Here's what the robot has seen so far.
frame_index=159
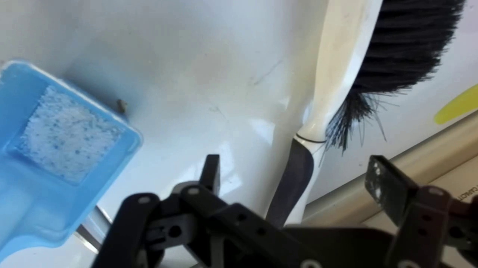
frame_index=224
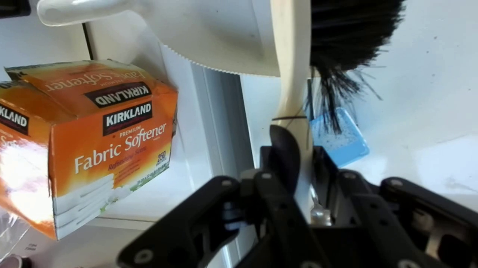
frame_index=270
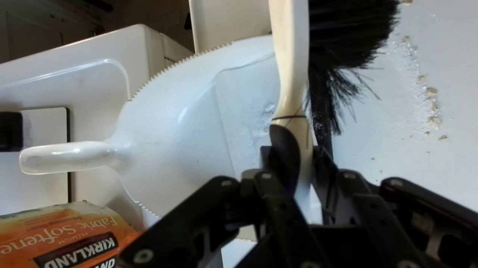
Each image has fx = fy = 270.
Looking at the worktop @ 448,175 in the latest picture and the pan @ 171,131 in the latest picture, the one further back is the pan.
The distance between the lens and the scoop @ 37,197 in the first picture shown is 6.0 inches.
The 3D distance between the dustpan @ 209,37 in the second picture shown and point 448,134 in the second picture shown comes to 11.3 inches.
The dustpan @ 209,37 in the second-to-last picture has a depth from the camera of 12.6 inches.
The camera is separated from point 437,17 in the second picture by 10.4 inches.
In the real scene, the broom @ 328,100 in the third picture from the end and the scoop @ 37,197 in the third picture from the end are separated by 7.0 inches, point to point.
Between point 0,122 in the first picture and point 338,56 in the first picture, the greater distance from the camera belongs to point 338,56 in the first picture.
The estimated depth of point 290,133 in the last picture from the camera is 6.2 inches.
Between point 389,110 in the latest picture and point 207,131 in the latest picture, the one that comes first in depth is point 389,110 in the latest picture.
